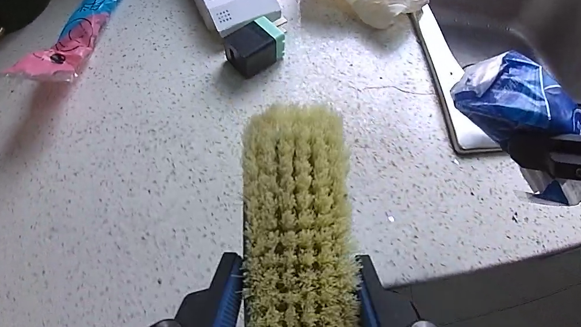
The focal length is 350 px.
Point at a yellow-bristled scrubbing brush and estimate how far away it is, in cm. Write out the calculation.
Pixel: (297, 221)
Edge pixels: (240, 272), (357, 265)
Span in pixels = sqrt((357 - 240)^2 + (272 - 265)^2) = 117 px
Actual span: about 3.5 cm
Distance = focal length * actual span / span in pixels = 350 * 3.5 / 117 = 10.5 cm
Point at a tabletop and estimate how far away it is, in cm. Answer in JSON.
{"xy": [57, 187], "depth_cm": 22.4}
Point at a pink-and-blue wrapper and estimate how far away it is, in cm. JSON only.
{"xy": [80, 31], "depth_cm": 26.3}
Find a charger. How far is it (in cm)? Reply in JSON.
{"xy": [256, 49], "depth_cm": 24.6}
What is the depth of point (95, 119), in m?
0.247
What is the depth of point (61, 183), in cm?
22.5
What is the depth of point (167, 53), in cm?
27.5
